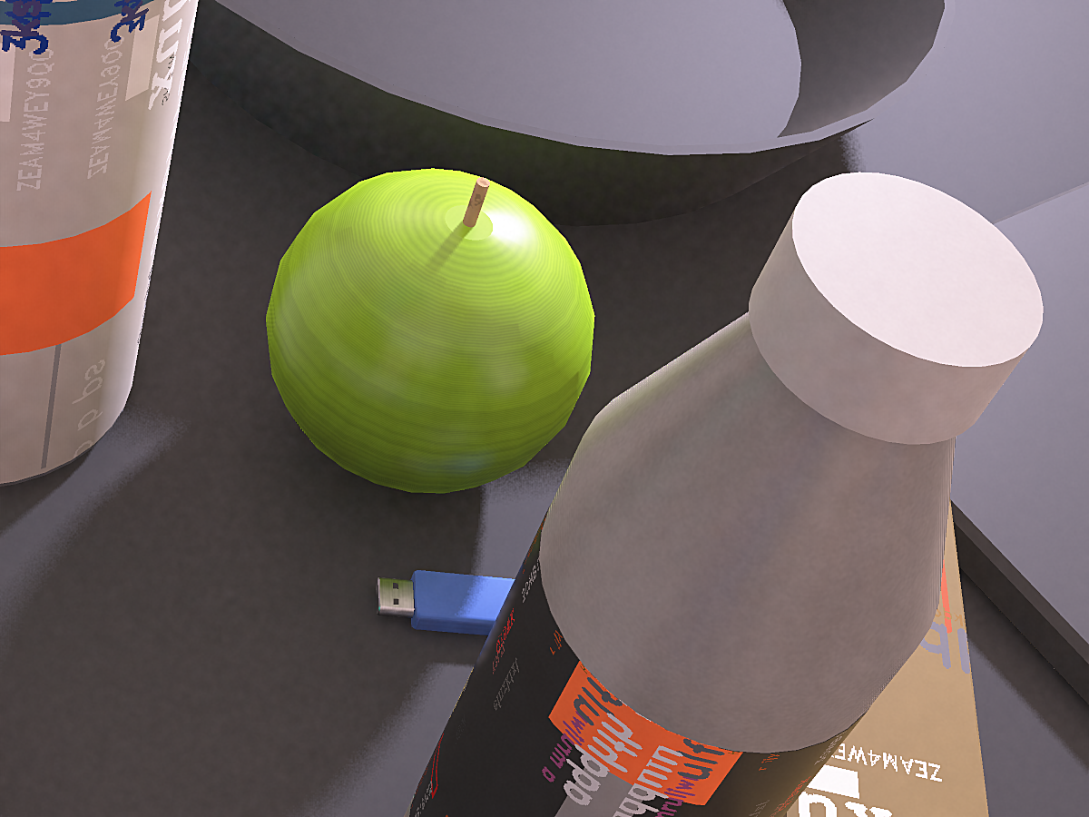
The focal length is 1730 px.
What's the camera depth reading for the bottle at (748, 529)?
1) 5 cm
2) 10 cm
3) 20 cm
3) 20 cm
What's the camera depth reading for the spot at (219, 245)?
1) 38 cm
2) 172 cm
3) 365 cm
4) 81 cm
1) 38 cm
What's the camera depth reading for the plug at (444, 601)?
1) 33 cm
2) 66 cm
1) 33 cm
What's the camera depth reading for the spot at (938, 19)?
1) 21 cm
2) 45 cm
2) 45 cm
What's the camera depth reading for the spot at (795, 460)?
1) 3 cm
2) 6 cm
3) 11 cm
4) 20 cm
4) 20 cm
What's the camera depth reading for the spot at (1073, 420)?
1) 25 cm
2) 105 cm
3) 65 cm
4) 41 cm
4) 41 cm
